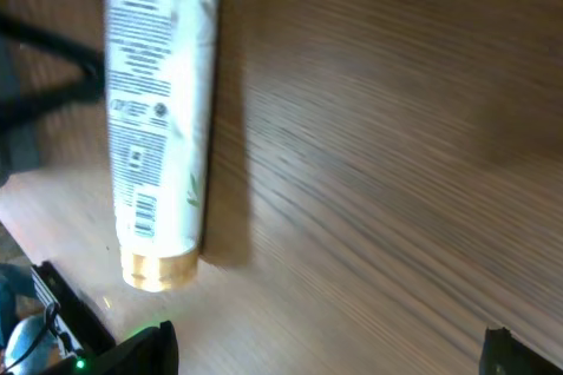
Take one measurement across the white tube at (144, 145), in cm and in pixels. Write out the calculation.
Real size ≈ 5.8 cm
Endpoints: (110, 145), (207, 145)
Size in the image = 207 − 110 = 97 px
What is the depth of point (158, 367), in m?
0.09
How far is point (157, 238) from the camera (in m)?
0.23
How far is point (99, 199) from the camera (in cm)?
36.3
